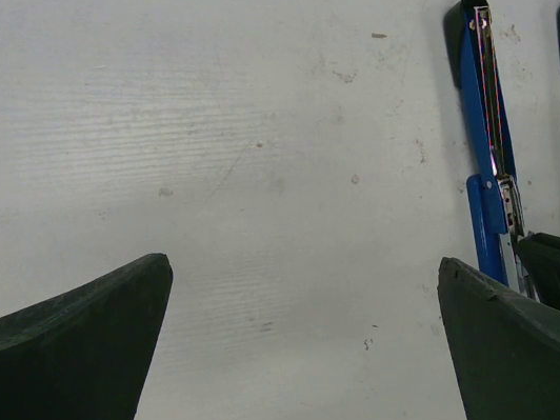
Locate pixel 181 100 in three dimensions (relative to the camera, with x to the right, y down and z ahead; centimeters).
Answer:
(-6.5, -7.3, 31.0)

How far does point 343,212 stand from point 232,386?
0.497 feet

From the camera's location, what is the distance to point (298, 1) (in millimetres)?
323

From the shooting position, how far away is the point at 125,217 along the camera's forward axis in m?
0.307

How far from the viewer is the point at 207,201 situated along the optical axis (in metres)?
0.319

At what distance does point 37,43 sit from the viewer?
0.944 ft

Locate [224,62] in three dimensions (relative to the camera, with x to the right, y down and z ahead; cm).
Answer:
(-3.7, -10.0, 31.4)

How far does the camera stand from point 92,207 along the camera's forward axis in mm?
302

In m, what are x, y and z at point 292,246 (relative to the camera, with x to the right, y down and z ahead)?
(0.010, 0.027, 0.335)

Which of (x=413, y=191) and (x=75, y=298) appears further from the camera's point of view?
(x=413, y=191)

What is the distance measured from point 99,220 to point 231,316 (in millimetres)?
110

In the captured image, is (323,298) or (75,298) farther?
(323,298)

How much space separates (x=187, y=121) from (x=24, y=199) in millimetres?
111

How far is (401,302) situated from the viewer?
1.182 feet

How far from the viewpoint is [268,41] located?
12.61 inches

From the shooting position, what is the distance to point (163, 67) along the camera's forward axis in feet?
1.003

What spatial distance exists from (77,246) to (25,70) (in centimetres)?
11.2

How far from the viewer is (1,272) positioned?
0.293 m

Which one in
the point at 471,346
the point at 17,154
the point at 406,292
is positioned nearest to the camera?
the point at 471,346

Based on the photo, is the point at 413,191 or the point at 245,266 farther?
the point at 413,191

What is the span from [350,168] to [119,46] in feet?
0.579

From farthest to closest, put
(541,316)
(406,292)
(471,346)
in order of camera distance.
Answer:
(406,292) > (471,346) > (541,316)

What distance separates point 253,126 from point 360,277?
0.140 meters
